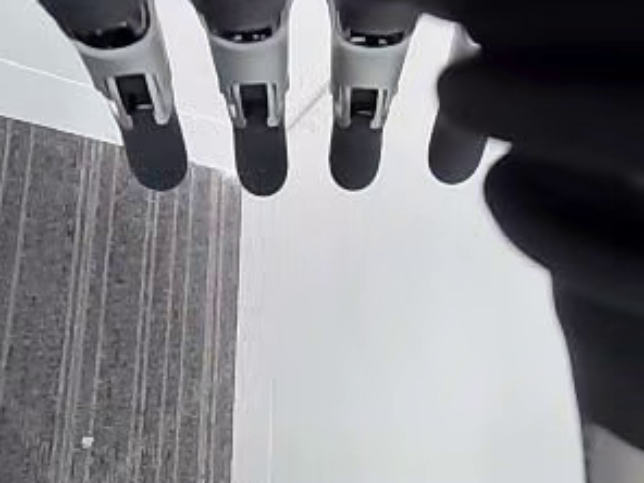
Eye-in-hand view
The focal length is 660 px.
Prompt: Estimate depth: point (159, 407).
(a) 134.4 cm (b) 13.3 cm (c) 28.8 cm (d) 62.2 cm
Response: d

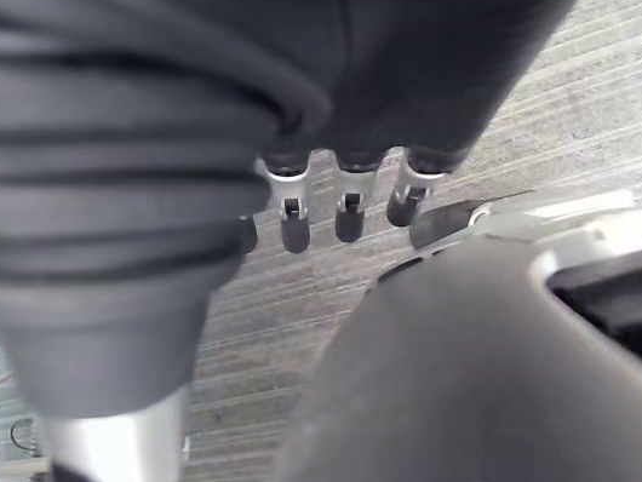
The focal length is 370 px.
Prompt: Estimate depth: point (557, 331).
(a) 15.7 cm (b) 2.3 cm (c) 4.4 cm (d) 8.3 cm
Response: d

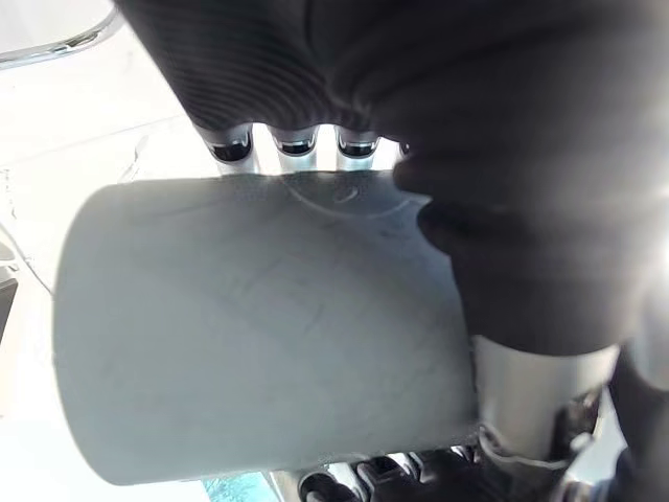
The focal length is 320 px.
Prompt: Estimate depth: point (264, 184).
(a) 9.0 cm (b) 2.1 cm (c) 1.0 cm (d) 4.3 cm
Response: a

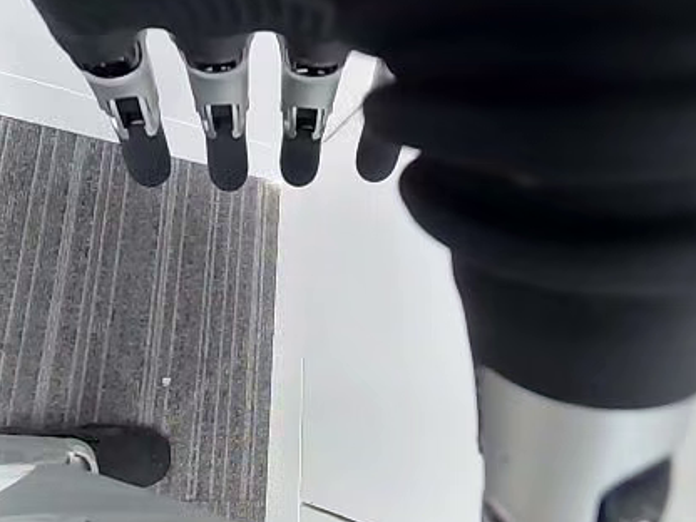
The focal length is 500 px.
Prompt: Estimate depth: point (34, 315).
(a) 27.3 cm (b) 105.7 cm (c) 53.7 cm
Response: c

